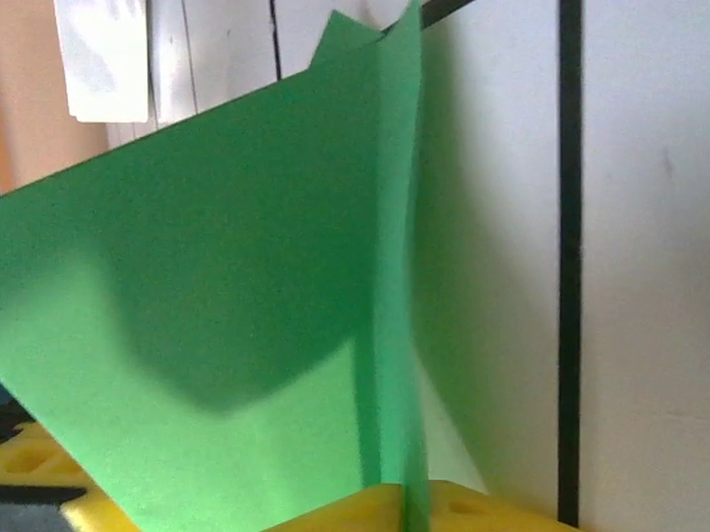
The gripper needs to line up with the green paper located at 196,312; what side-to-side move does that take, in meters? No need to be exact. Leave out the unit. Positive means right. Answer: -0.04
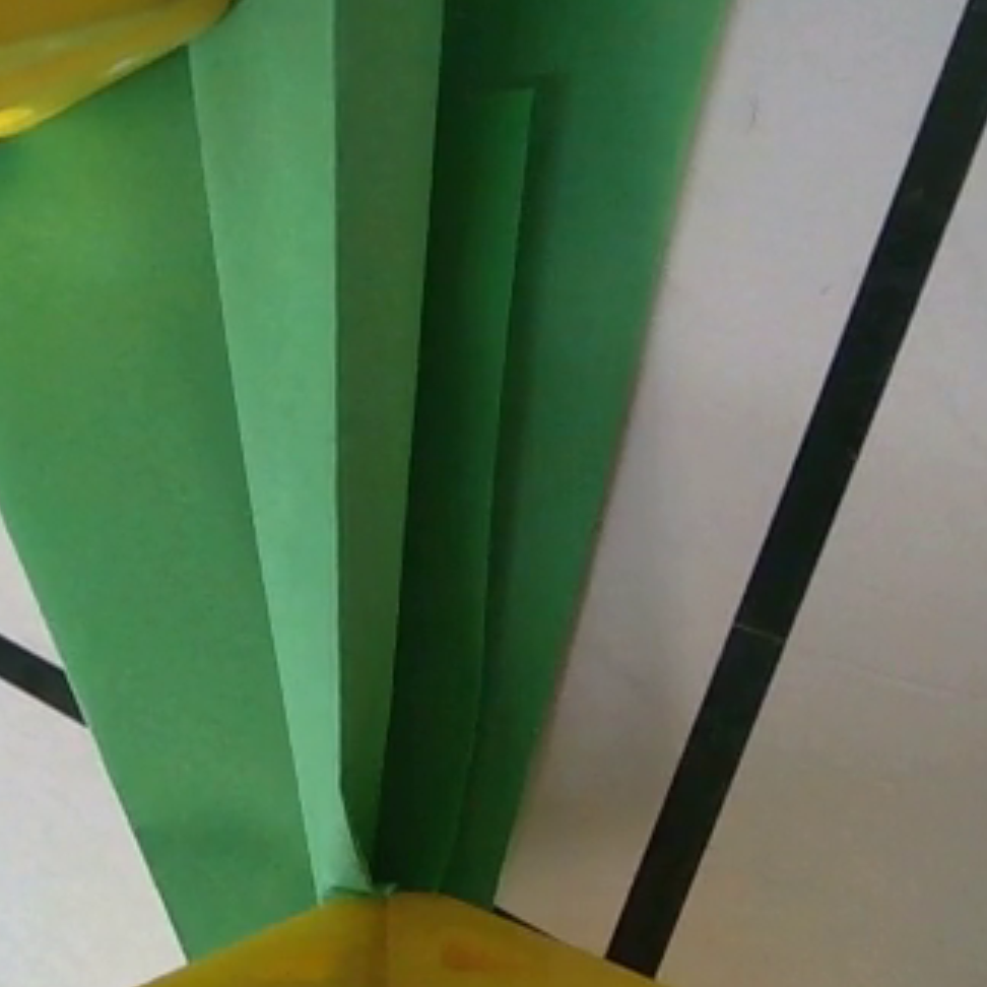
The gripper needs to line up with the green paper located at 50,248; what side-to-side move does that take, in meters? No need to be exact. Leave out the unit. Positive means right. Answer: -0.03
